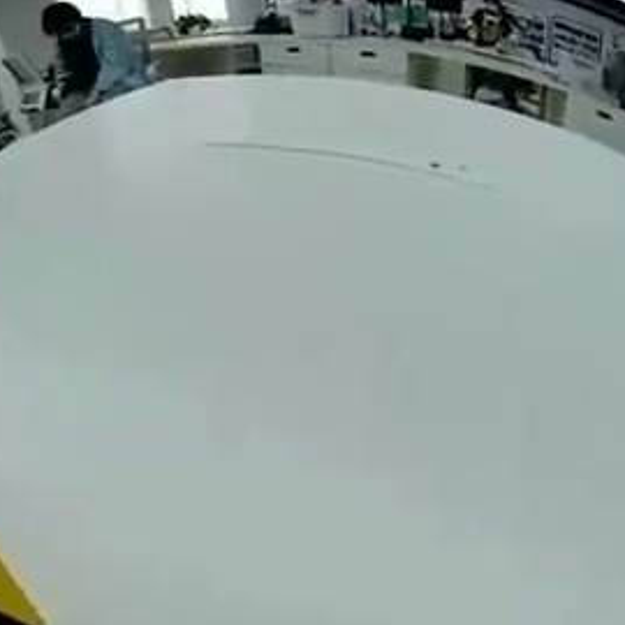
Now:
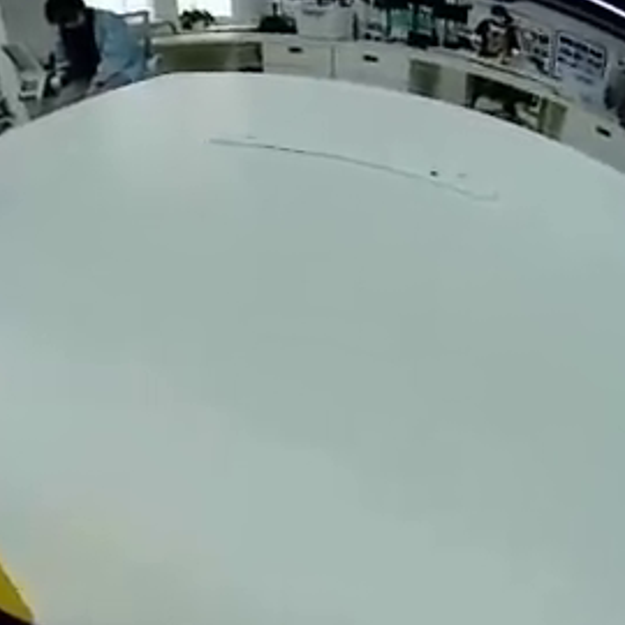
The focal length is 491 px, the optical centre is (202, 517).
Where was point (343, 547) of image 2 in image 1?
[350, 543]
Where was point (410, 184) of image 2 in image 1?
[411, 177]
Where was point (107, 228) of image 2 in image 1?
[111, 235]
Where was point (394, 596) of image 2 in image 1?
[402, 590]
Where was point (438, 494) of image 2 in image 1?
[446, 486]
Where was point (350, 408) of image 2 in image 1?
[355, 404]
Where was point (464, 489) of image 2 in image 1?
[471, 481]
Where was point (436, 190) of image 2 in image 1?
[437, 182]
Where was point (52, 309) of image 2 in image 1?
[58, 318]
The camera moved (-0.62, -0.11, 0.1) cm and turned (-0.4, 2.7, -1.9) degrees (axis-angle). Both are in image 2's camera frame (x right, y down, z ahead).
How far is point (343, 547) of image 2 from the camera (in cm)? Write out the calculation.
Same point in image 1: (350, 543)
Lens distortion: small
Corrected for the turn = (350, 543) rotated by (0.4, -2.7, 1.9) degrees = (324, 544)
Parallax in x = 324 - 343 = -19 px
Pixels from centre = 324 - 202 = 122 px
Depth = (focal length * move right - pixels from centre * move ahead) / parallax = (491 * (-0.62) - 122 * 0.1) / (-19) = (-304.42 - 12.2) / (-19) = -316.62 / (-19) = 16.7 cm
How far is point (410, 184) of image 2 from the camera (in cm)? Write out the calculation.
Same point in image 1: (411, 177)
Lens distortion: too large to triangulate
Estimated depth ~ 33.3 cm
